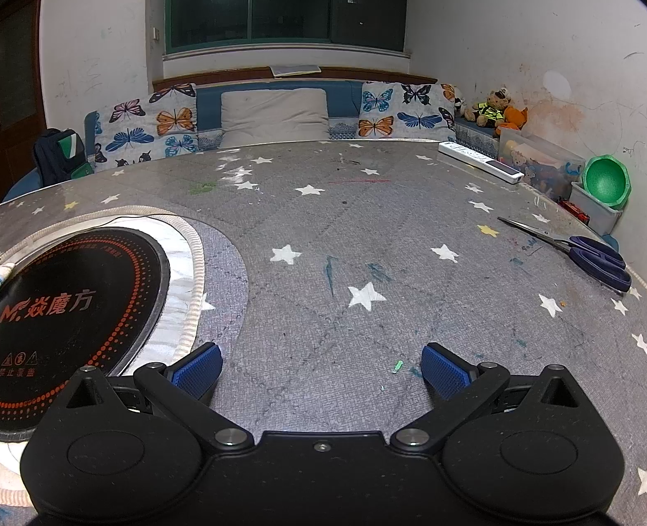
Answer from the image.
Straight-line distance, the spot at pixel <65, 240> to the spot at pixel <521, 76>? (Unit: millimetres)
~2059mm.

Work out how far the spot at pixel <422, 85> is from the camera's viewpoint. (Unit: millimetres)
~1621mm.

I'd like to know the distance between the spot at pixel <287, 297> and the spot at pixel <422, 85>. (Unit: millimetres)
~1925mm.

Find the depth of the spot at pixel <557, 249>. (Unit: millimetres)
~258mm.

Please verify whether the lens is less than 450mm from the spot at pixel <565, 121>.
No.

